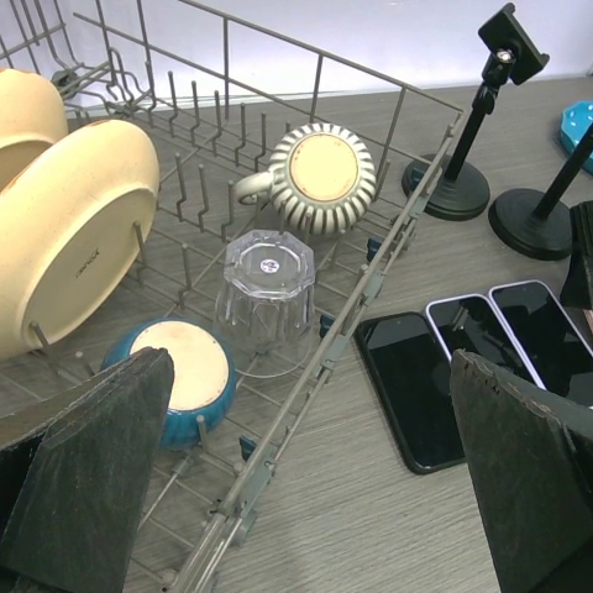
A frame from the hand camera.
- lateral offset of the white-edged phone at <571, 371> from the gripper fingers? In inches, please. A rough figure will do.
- right: 10 inches
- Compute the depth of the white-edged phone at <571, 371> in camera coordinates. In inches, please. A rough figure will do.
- around 18 inches
